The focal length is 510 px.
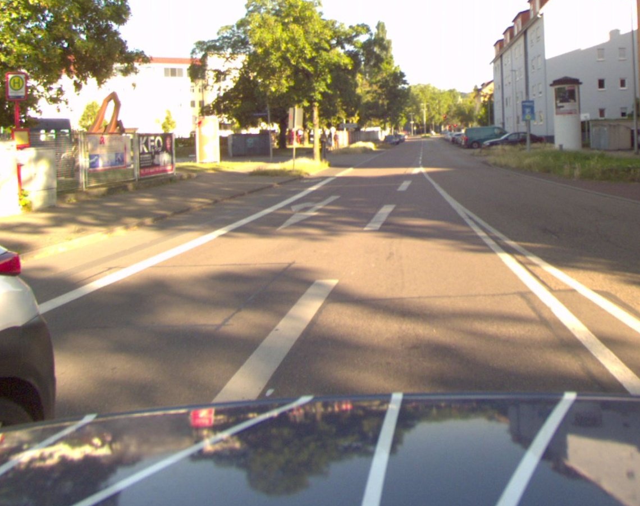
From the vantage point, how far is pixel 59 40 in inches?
605

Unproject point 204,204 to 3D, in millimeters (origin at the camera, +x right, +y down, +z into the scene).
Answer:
(-2932, -1349, 14022)

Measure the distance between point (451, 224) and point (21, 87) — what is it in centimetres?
976

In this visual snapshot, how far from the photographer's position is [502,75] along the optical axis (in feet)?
224

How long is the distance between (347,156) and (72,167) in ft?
80.9

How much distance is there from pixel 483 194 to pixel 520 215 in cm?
357

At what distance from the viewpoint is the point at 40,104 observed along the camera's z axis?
1307 centimetres

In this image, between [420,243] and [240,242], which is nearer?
[420,243]

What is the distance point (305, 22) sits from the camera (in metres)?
24.0

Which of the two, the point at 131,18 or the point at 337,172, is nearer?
the point at 131,18

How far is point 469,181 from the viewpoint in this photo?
16735 mm

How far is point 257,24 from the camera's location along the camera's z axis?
75.3 ft

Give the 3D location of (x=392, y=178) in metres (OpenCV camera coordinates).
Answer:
(2.81, -2.80, 19.20)

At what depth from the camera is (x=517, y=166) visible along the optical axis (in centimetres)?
2019

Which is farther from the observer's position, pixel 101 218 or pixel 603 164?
pixel 603 164

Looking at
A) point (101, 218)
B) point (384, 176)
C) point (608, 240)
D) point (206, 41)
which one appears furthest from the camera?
point (206, 41)

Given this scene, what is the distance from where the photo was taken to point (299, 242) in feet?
28.3

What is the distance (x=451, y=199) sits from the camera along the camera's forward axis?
12738 millimetres

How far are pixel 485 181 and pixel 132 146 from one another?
37.9ft

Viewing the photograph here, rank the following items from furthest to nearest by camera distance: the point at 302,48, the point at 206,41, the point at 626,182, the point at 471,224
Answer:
the point at 206,41, the point at 302,48, the point at 626,182, the point at 471,224

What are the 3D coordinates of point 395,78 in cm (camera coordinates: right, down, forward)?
(973, -2206, 6219)

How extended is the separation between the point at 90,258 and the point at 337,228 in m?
3.99

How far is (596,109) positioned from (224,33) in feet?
111
